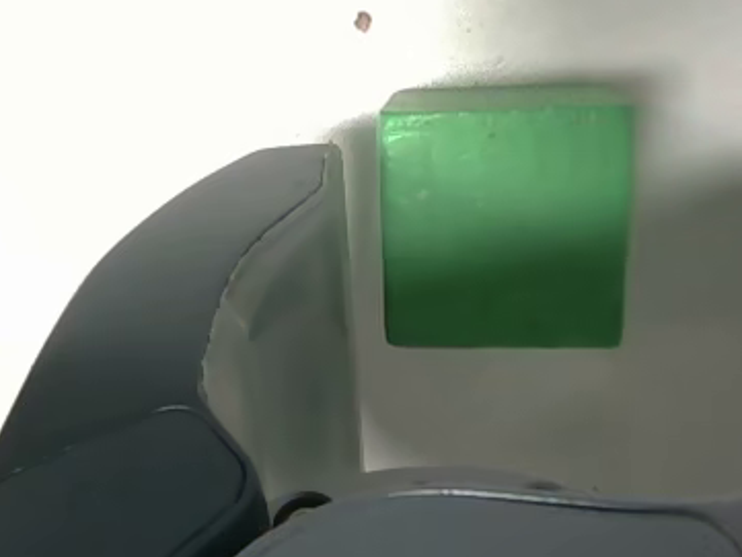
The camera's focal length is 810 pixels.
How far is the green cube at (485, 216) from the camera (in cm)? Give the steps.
True span ≈ 4.0 cm
Opposite edges: (381, 216), (632, 216)
Span in pixels = 632 - 381 = 251 px
Depth = focal length × true span / span in pixels = 810 × 4.0 / 251 = 12.9 cm
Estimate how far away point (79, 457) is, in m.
0.071
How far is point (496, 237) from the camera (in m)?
0.132
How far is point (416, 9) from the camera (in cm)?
15.9
